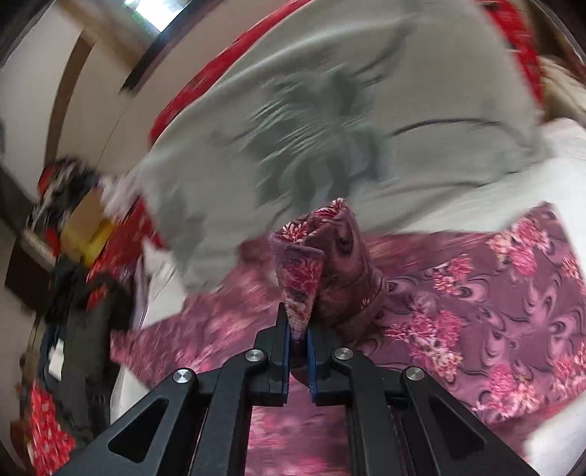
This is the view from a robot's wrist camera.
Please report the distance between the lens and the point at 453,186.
Approx. 20.0 cm.
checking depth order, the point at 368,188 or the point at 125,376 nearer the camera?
The point at 368,188.
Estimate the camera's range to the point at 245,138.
Approx. 24.6 cm.
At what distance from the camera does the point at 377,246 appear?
Approx. 22.6 cm.
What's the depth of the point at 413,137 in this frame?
Approx. 18.8 cm.
